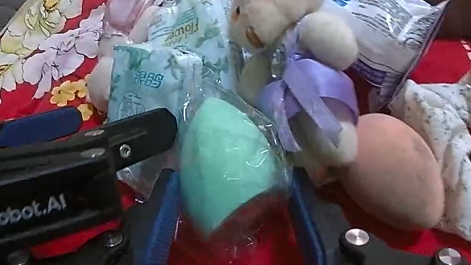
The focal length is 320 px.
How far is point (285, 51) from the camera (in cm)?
13.2
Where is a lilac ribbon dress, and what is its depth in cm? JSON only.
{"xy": [309, 83], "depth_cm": 11.2}
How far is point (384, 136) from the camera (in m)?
0.114
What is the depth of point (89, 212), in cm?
7.5
